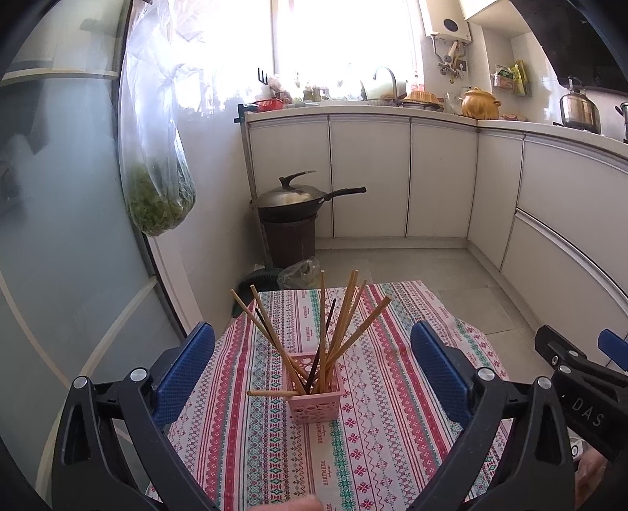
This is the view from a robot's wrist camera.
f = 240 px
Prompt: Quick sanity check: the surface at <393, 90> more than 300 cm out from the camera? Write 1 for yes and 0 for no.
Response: 0

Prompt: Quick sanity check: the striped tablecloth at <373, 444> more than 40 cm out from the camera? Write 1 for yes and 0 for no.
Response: 0

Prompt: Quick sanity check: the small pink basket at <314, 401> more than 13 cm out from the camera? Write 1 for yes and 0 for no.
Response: 1

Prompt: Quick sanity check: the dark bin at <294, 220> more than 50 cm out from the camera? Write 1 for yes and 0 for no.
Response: 1

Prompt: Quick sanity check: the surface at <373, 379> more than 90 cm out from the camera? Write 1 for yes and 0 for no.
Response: 0

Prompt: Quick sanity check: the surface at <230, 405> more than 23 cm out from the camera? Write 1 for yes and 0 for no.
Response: 1

